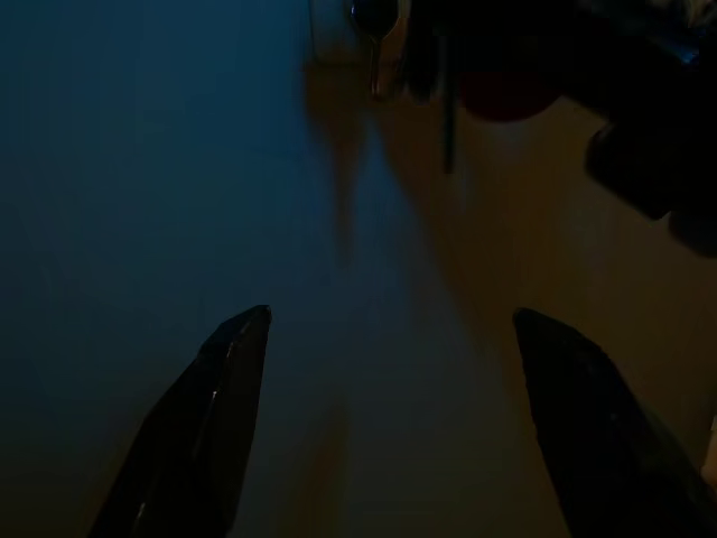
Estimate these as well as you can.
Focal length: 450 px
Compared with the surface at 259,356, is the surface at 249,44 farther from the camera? Yes
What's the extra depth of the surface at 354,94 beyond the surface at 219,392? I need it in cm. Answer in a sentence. The depth of the surface at 354,94 exceeds that of the surface at 219,392 by 9 cm.
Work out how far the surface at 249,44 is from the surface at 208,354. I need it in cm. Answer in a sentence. Going straight from the surface at 249,44 to the surface at 208,354 covers 11 cm.
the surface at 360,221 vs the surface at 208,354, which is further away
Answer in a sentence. Of the surface at 360,221 and the surface at 208,354, the one with the larger depth is the surface at 360,221.
